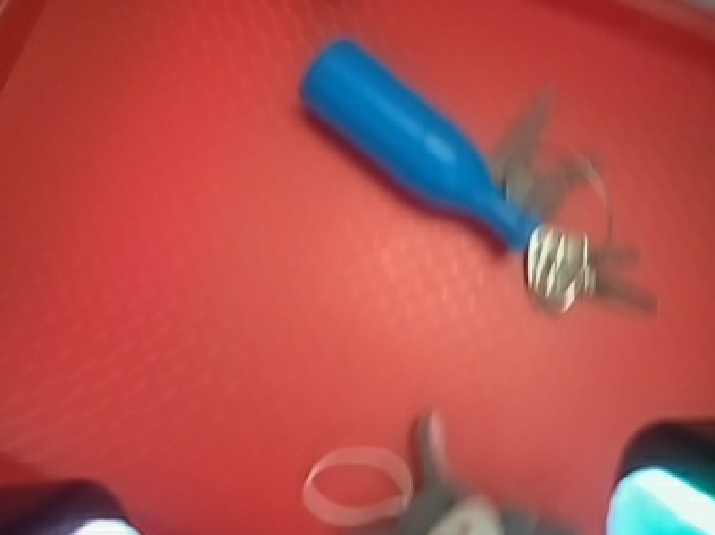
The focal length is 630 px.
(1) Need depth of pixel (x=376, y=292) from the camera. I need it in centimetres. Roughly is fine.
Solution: 29
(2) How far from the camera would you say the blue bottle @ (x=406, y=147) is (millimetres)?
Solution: 279
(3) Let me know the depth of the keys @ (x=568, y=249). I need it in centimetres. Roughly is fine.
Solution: 29
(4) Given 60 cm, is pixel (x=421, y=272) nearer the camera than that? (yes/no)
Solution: yes
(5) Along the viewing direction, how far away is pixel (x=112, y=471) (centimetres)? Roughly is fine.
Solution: 28
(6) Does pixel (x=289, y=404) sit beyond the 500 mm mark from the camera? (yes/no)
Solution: no
